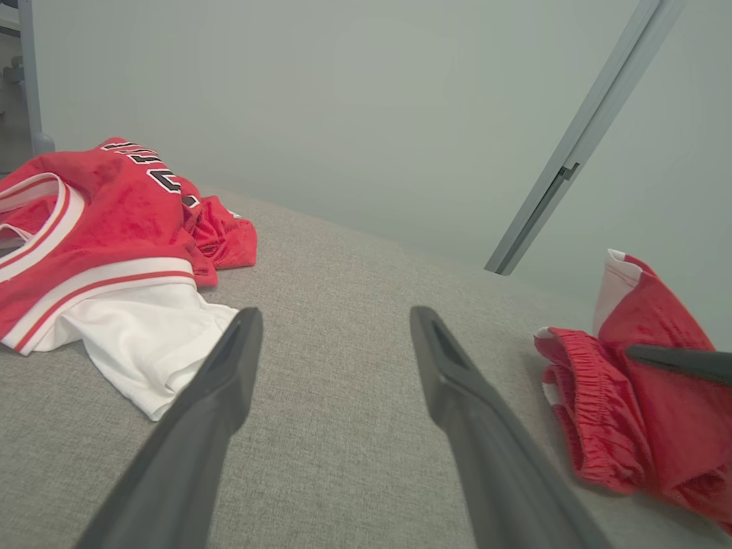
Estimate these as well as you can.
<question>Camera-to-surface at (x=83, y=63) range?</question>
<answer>65 cm</answer>
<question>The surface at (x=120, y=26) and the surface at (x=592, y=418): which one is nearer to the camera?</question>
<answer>The surface at (x=592, y=418)</answer>
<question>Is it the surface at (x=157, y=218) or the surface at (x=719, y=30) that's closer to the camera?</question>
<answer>The surface at (x=157, y=218)</answer>
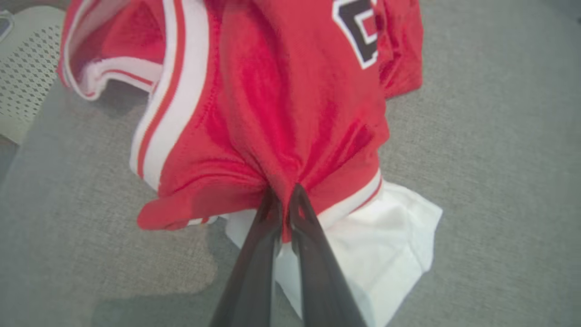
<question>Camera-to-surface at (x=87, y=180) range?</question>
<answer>12 cm</answer>
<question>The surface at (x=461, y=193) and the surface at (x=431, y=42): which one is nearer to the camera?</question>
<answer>The surface at (x=461, y=193)</answer>
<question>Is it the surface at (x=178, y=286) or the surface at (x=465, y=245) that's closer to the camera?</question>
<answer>The surface at (x=178, y=286)</answer>
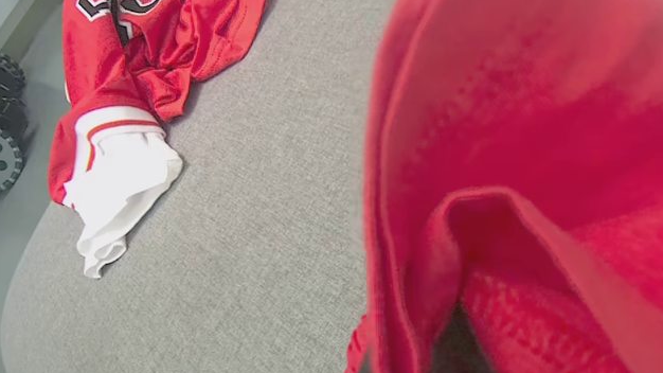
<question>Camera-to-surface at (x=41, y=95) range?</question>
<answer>172 cm</answer>
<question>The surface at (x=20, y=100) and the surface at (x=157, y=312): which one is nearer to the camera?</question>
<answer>The surface at (x=157, y=312)</answer>
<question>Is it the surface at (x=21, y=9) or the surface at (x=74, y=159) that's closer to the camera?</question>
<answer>The surface at (x=74, y=159)</answer>
